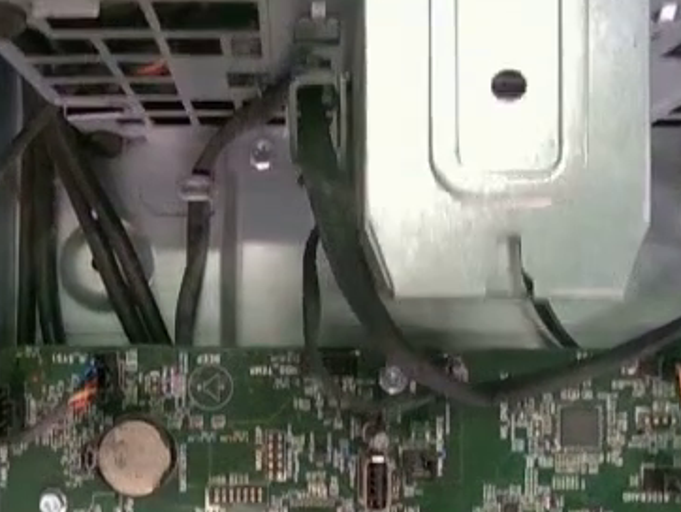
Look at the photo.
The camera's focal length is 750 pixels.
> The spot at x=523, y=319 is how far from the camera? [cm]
About 22.6 cm
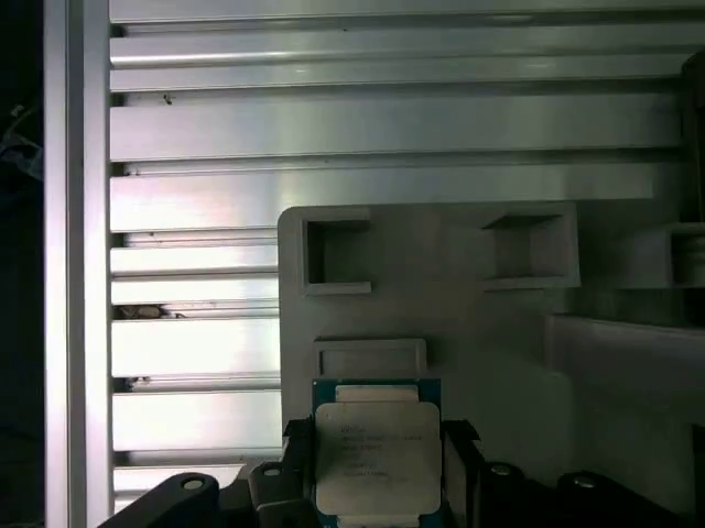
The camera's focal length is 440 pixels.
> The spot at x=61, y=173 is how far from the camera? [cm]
About 23.9 cm
